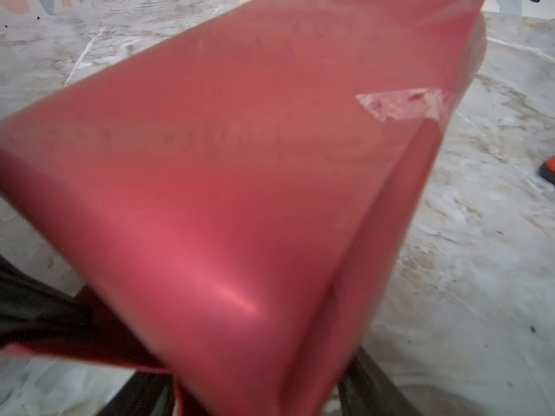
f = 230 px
Input: Judging by depth only, is the spot at pixel (76, 370) nearer to the viewer than the spot at pixel (456, 205)?
Output: yes
Input: How distant is the spot at pixel (99, 44) from the spot at pixel (456, 205)? Give it in inches. Reply in plain English.
Output: About 17.9 inches, straight-line.
Input: Using depth, how far is the spot at pixel (372, 98) from the spot at pixel (432, 384)? Give it in inches. Reply in plain English.
Output: I get 4.4 inches.
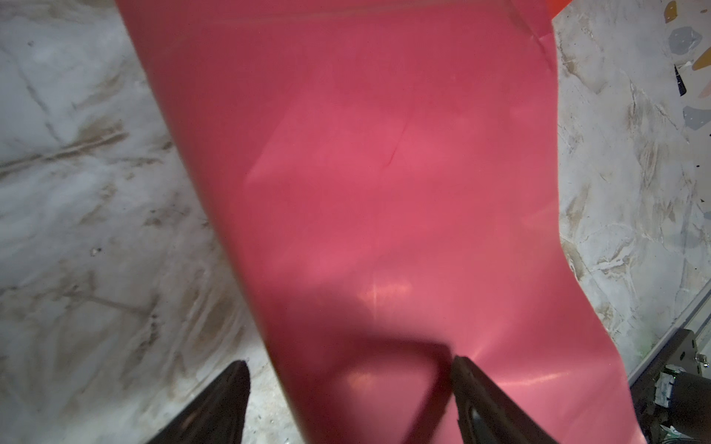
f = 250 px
Input: Judging by depth only, is the spot at pixel (189, 195) nearer to the viewer than the spot at pixel (287, 75)?
Output: no
Input: How distant is the spot at pixel (575, 221) from the spot at pixel (151, 393)? Give it in inches. Reply in plain English.
Output: About 14.4 inches, straight-line.
Input: Using depth, how far is the spot at pixel (403, 197) from the spot at pixel (287, 75)? Give it in inches. Reply in plain English.
Output: I get 2.1 inches.
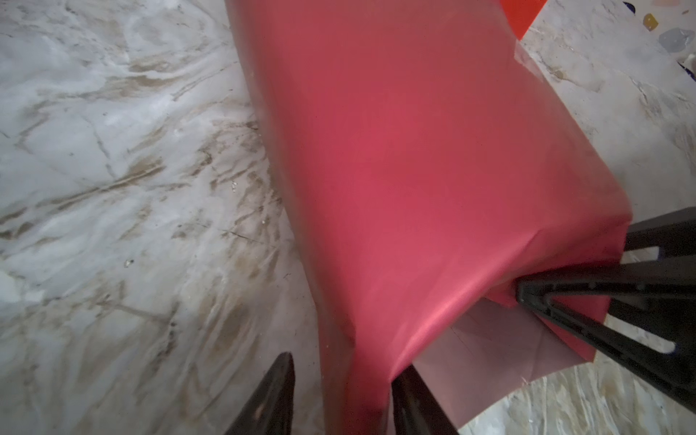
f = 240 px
Input: Judging by depth only, is the spot at pixel (277, 343) nearer to the viewer than the spot at pixel (339, 188)?
Output: no
Input: How distant is the spot at pixel (277, 343) from the spot at pixel (254, 371)? Give it in inches. Reply in plain English.
Output: About 0.6 inches, straight-line.
Input: Using depth, how far is the spot at pixel (129, 65) from the spot at pixel (339, 188)? Give it in inches. Reply in plain English.
Output: I get 7.2 inches.
